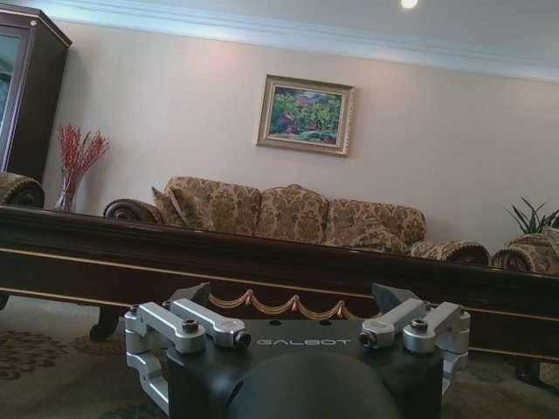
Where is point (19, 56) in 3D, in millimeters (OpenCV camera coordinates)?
(-1977, -1210, 2614)

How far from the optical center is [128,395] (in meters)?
1.01

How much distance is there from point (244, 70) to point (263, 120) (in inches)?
20.20

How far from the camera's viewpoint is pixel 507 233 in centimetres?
293.7

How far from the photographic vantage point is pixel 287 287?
0.81m

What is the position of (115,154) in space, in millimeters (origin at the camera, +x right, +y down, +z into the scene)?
(-1399, -505, 2977)

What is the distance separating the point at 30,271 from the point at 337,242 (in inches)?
78.19

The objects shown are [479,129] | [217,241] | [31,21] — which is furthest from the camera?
[479,129]

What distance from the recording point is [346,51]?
311.9cm

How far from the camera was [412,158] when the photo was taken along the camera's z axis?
3.02 meters

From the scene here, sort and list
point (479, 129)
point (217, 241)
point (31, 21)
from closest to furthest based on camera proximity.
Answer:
point (217, 241) < point (31, 21) < point (479, 129)

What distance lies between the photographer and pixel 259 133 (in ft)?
9.89

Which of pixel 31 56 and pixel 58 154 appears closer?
pixel 31 56

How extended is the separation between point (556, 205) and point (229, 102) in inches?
119.75

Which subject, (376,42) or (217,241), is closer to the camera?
(217,241)

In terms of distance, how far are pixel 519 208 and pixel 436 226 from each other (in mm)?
775

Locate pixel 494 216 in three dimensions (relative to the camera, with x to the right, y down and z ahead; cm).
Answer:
(192.0, 3.1, 296.5)

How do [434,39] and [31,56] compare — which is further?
[434,39]

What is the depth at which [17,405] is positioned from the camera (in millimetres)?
886

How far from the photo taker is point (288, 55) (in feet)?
10.21

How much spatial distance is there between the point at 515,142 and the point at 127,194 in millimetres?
3434

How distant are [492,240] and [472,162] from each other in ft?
2.30

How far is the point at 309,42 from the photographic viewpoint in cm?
311.8
